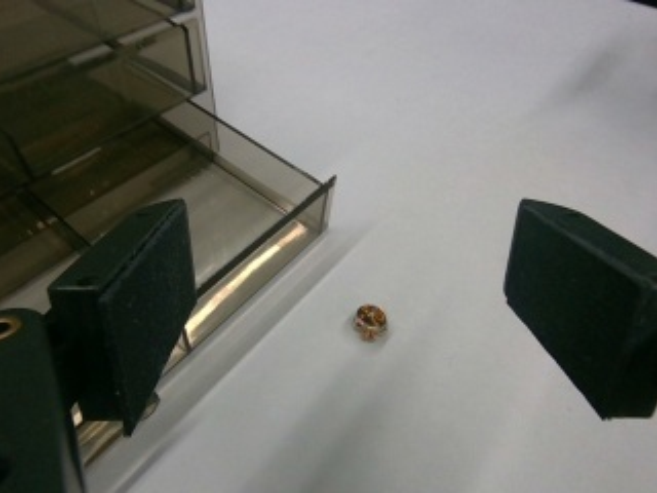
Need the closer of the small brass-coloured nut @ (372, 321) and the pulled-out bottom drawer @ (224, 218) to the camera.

The small brass-coloured nut is nearer.

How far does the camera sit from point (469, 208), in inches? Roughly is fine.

I'd say 8 inches.

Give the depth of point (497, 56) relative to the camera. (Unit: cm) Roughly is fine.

Somewhere near 32 centimeters.

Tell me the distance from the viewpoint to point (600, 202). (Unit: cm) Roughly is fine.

23 centimeters or so.

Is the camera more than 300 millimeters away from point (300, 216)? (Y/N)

N.

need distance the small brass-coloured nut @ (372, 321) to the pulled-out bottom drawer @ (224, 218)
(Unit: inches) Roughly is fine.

3 inches or so.

